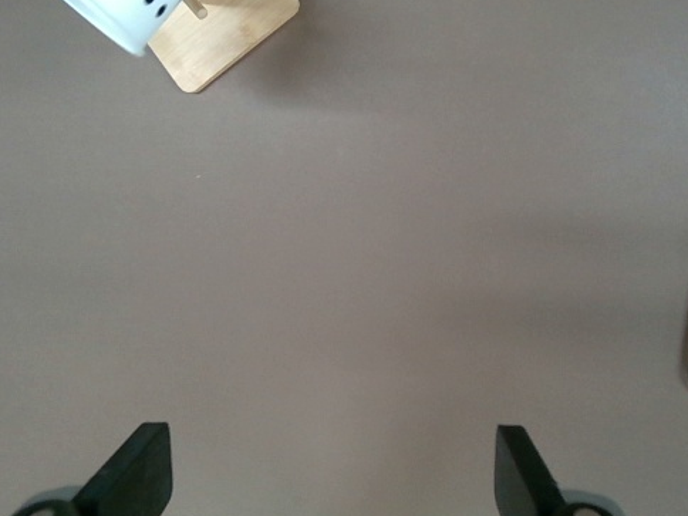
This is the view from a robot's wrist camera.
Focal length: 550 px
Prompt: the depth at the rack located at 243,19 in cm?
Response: 58.1 cm

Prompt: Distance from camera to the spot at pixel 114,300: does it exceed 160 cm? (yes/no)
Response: no

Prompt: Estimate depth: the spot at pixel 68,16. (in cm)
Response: 61.4 cm

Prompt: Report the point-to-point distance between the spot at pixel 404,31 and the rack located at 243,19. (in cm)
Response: 17.1 cm

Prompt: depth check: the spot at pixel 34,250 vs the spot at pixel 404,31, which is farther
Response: the spot at pixel 34,250

